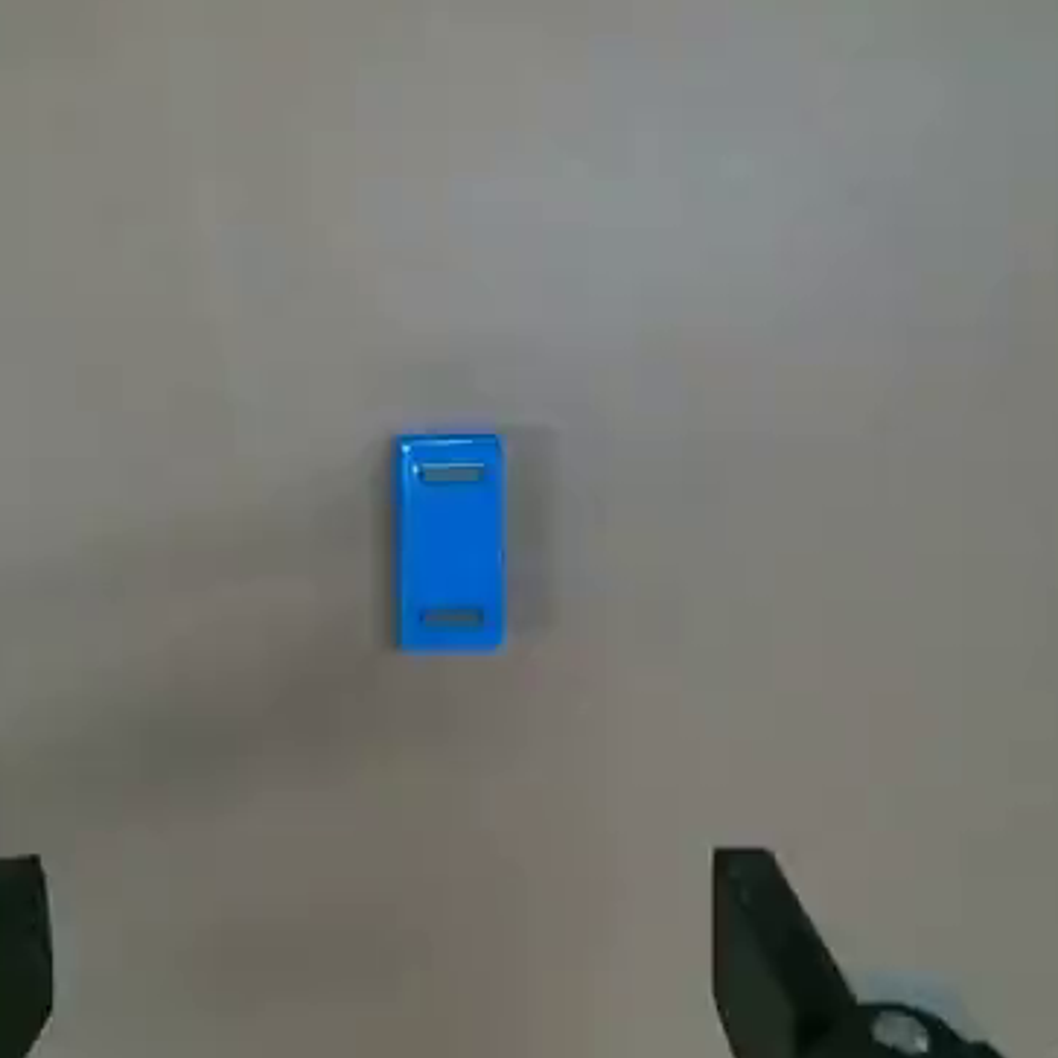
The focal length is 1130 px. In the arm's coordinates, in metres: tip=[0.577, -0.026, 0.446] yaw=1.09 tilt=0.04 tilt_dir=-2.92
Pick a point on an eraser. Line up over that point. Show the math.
Eraser: pixel (450, 537)
Going straight down, the gripper lands at: (460, 504)
Error right in the picture: about -0.005 m
Error up in the picture: about -0.016 m
Picture right, in the arm's axes = (cos(yaw), sin(yaw)) = (cos(1.09), sin(1.09)) = (0.462, 0.887)
Picture up, in the arm's axes = (-sin(yaw), cos(yaw)) = (-0.887, 0.462)
Move = error right * picture right + error up * picture up = -0.005 * (0.462, 0.887) + (-0.016) * (-0.887, 0.462) = (0.012, -0.012) m
New position = tip + move = (0.577, -0.026) + (0.012, -0.012) = (0.589, -0.038) m
Distance to move = sqrt(0.012^2 + (-0.012)^2) = 0.017 m
Lined up before the move (within 0.02 m)? 0.017 < 0.02, so yes
